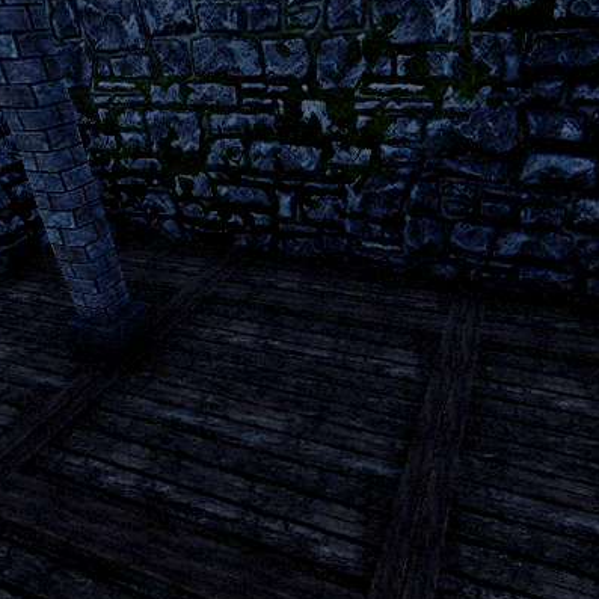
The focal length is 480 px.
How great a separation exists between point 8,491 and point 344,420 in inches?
96.7

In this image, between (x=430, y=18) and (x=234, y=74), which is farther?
(x=234, y=74)

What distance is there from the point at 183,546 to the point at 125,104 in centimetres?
546

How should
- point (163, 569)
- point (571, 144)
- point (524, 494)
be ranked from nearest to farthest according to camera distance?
1. point (163, 569)
2. point (524, 494)
3. point (571, 144)

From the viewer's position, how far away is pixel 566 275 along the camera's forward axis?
488cm

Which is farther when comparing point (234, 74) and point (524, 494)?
point (234, 74)

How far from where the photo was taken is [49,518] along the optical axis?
313 cm

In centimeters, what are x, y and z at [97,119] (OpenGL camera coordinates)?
(-266, 235, -664)

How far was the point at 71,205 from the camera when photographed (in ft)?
13.1

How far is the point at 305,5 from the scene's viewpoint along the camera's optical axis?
497 cm

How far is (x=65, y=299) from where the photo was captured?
18.9 feet

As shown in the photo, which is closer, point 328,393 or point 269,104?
point 328,393

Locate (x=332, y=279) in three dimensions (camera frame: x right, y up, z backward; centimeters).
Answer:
(41, 22, -581)

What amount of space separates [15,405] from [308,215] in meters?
3.74

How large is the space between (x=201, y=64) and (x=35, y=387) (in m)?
3.90

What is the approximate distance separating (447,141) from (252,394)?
3.25 meters

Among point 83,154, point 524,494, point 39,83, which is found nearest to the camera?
point 524,494

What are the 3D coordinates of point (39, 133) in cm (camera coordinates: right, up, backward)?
(-190, 121, -370)

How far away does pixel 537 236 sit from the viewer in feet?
16.0

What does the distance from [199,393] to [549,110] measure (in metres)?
4.11

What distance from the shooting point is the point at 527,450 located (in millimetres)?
3379

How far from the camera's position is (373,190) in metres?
5.55

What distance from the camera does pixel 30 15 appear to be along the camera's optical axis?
347 centimetres
